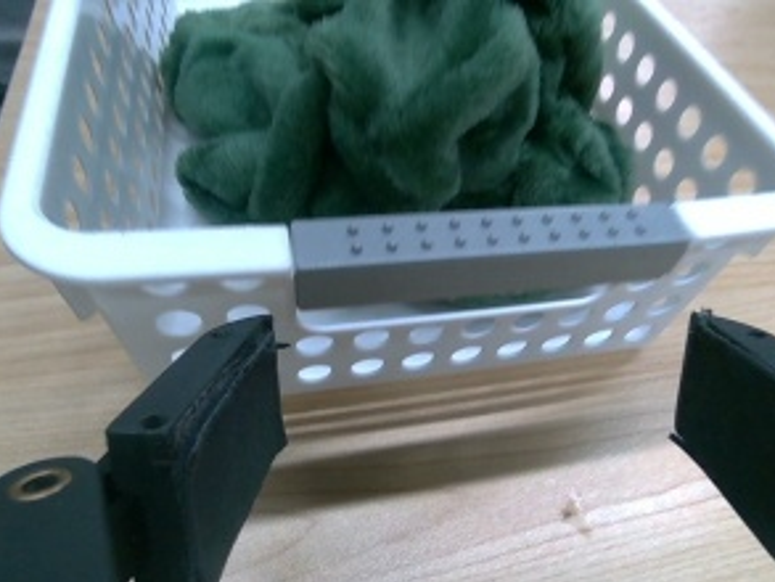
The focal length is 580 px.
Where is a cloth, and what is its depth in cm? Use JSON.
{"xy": [390, 107], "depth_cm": 13.2}
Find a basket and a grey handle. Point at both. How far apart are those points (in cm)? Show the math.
Basket: pixel (99, 249), depth ~ 9.4 cm
Grey handle: pixel (490, 249), depth ~ 10.8 cm
Difference across the image ~ 6.6 cm
Depth difference = 10.8 - 9.4 = 1.4 cm
Total distance = sqrt(difference across the image**2 + depth difference**2) = sqrt(6.6**2 + 1.4**2) = 6.7 cm
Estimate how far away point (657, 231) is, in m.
0.117
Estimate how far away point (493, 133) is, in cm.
15.9
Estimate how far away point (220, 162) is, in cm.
17.4
